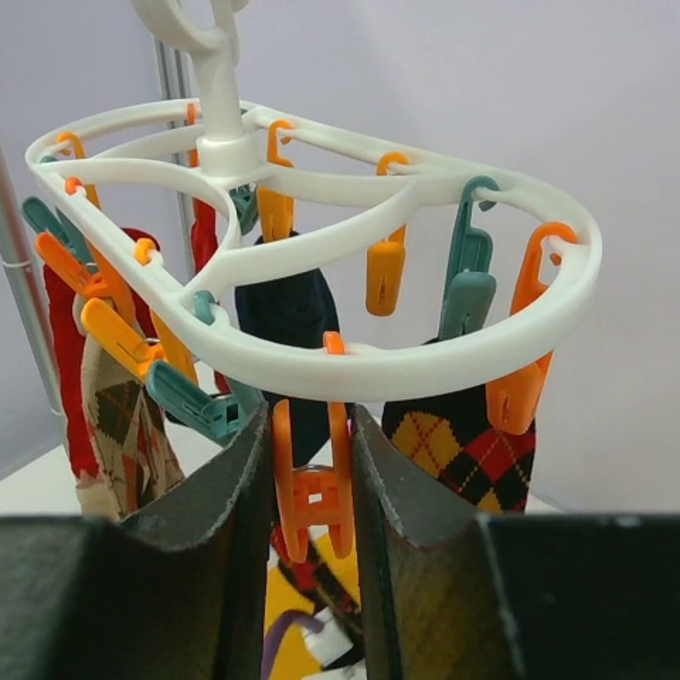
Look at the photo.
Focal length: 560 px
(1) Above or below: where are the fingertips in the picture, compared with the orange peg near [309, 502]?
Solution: above
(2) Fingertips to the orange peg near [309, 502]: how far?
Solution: 2.4 centimetres
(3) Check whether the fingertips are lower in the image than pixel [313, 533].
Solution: no
